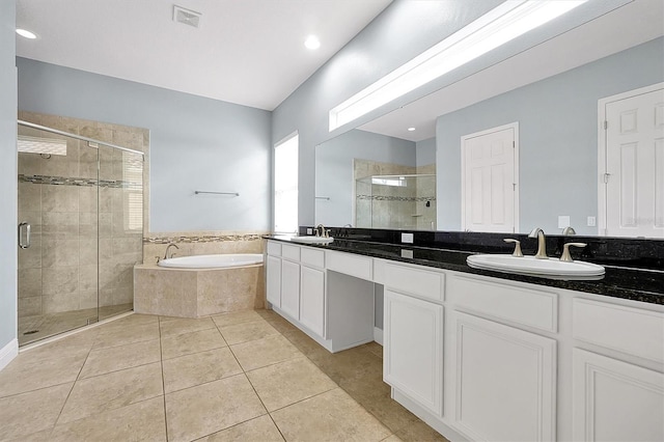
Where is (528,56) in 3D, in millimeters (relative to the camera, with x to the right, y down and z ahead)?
(974, -814, 1437)

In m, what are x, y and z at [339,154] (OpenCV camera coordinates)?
(0.08, -0.67, 2.92)

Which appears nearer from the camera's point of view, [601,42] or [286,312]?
[601,42]

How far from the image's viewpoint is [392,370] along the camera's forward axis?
155 centimetres

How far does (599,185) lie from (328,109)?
7.95ft

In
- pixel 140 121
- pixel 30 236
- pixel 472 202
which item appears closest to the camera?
pixel 472 202

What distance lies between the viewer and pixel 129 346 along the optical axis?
2.35 m

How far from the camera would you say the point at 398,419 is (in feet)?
4.85

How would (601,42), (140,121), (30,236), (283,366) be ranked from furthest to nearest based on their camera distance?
(140,121)
(30,236)
(283,366)
(601,42)

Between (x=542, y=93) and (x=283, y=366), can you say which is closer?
(x=542, y=93)

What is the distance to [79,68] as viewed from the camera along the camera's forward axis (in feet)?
10.7

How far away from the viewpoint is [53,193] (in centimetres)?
296

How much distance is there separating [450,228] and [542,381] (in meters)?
1.01

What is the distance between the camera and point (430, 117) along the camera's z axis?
193 cm

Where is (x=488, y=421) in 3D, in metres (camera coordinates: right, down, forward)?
(0.59, 0.76, 1.10)

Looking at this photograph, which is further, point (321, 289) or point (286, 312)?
point (286, 312)

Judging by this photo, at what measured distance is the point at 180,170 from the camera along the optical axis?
386 centimetres

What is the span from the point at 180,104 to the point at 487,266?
4163 millimetres

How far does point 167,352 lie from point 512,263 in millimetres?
2416

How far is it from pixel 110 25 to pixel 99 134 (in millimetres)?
1350

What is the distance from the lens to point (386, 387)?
1.76 meters

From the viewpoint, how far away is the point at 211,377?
6.15ft

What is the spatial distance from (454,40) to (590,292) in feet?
5.27
